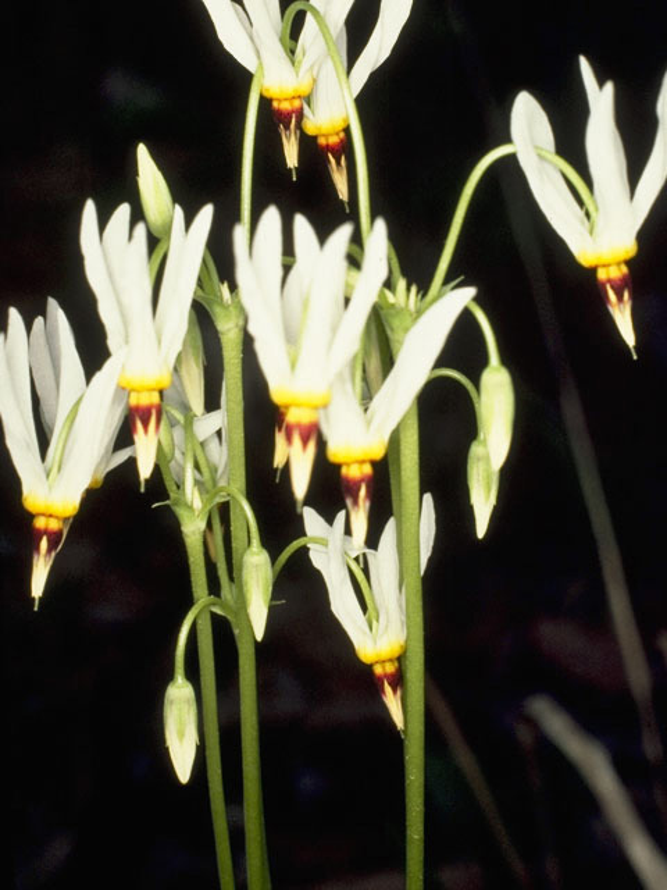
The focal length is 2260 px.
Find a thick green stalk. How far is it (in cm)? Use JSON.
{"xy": [412, 647], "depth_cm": 21.7}
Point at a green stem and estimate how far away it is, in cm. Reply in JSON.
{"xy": [243, 622], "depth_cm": 22.3}
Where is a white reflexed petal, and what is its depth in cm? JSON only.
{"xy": [263, 302], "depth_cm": 20.0}
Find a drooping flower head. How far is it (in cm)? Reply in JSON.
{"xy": [303, 321], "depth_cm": 20.1}
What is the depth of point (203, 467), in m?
0.226
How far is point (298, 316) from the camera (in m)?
0.207
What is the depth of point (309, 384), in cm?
20.2
